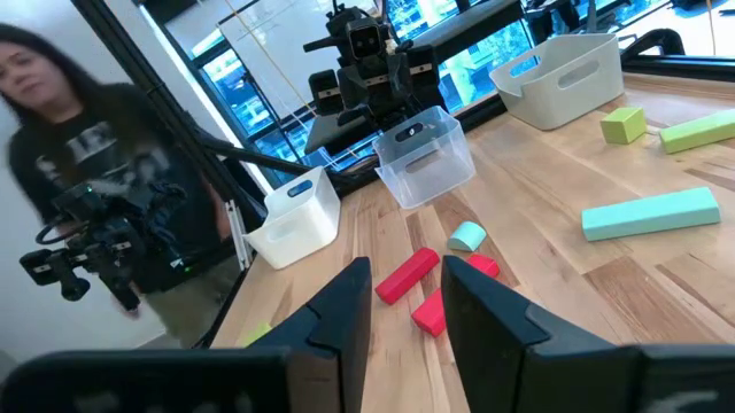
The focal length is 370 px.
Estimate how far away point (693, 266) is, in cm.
25.7
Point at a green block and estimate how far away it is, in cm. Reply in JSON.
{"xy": [678, 210], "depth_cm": 28.4}
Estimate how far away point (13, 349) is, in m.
2.749
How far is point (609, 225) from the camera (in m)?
0.309
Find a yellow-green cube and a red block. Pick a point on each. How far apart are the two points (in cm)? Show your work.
Yellow-green cube: pixel (624, 124), depth ≈ 40.8 cm
Red block: pixel (396, 285), depth ≈ 39.0 cm
Difference across the image ≈ 30.7 cm
Depth difference = 40.8 − 39.0 = 1.8 cm
Distance = √(difference across the image² + depth difference²) = √(30.7² + 1.8²) = 30.8 cm
